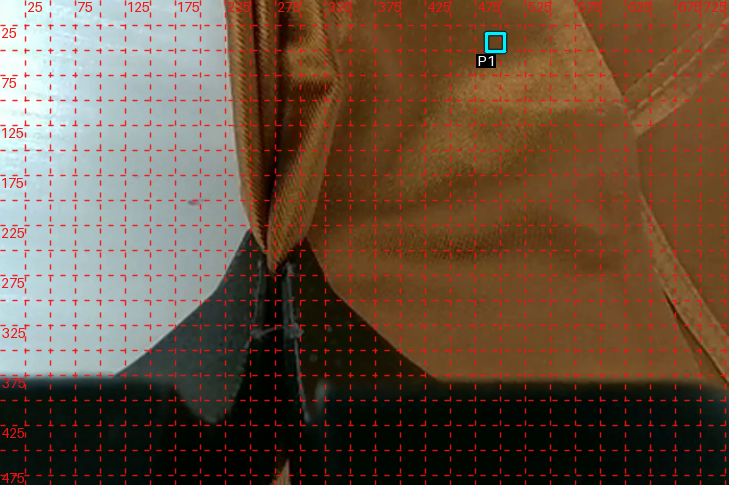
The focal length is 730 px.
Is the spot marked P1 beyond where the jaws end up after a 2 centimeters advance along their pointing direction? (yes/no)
Yes
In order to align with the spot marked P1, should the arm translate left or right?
right
